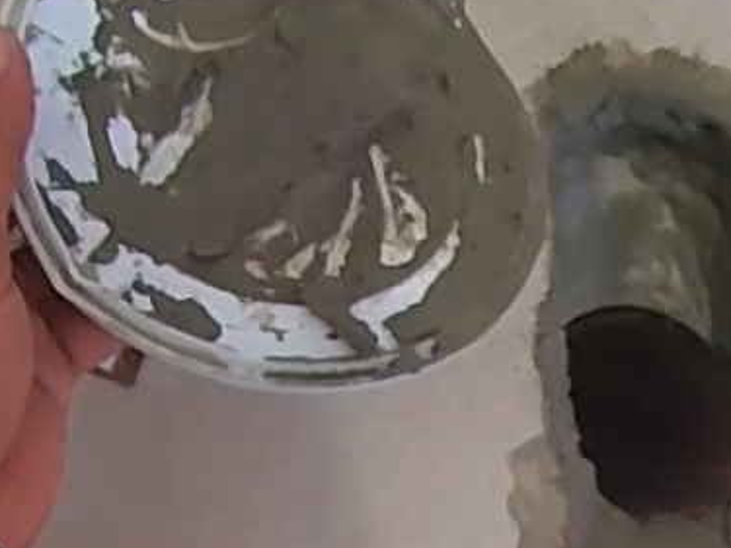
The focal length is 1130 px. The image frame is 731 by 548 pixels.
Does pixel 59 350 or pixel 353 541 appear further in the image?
pixel 353 541

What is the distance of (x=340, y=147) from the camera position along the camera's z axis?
331 millimetres

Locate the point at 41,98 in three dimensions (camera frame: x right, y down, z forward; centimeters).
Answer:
(-8.6, -4.7, 29.6)

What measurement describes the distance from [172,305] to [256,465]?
168 mm

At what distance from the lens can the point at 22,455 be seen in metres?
0.278

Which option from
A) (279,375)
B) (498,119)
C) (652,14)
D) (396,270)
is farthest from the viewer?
(652,14)

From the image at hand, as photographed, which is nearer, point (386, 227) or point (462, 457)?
point (386, 227)

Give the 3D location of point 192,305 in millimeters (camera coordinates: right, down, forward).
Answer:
(-46, 8, 298)

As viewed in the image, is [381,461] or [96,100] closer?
[96,100]

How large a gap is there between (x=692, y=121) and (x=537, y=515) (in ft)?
0.618

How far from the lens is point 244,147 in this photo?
0.324 meters

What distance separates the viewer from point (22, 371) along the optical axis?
0.260 m

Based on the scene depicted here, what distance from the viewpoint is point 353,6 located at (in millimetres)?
359

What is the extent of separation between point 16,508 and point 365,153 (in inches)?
5.77

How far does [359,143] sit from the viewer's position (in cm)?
33.7

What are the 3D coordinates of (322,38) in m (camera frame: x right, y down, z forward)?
(-0.013, -0.073, 0.347)

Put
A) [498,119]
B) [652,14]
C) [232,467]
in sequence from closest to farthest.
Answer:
[498,119], [232,467], [652,14]

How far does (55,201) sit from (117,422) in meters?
0.174

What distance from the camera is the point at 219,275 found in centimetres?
30.5

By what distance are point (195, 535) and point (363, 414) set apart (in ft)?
0.266

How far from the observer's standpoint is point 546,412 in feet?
1.528

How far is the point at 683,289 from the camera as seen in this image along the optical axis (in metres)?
0.548
